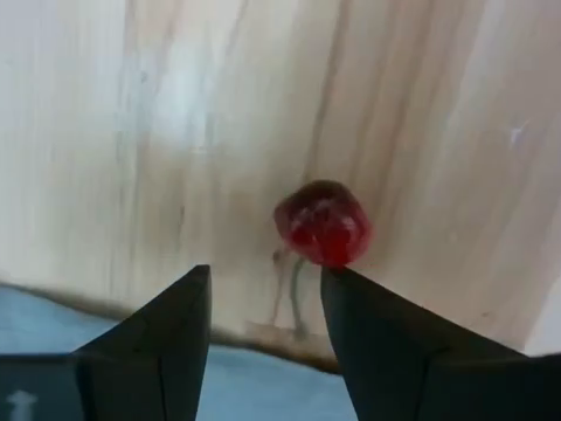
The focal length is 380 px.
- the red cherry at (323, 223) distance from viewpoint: 9.9 cm
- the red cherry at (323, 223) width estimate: 2.2 cm
